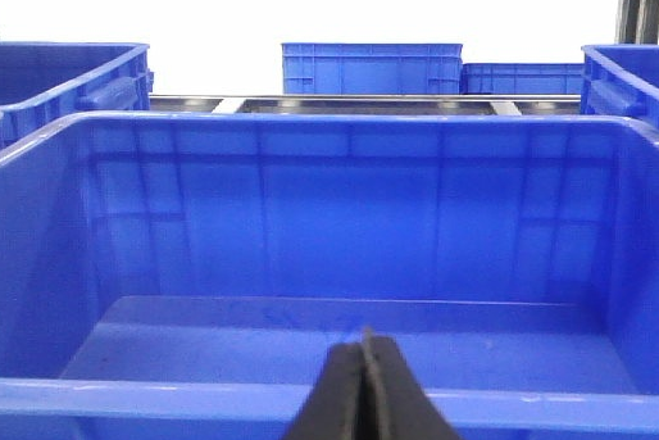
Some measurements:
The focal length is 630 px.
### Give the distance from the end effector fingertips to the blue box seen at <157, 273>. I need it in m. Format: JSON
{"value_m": 0.445}

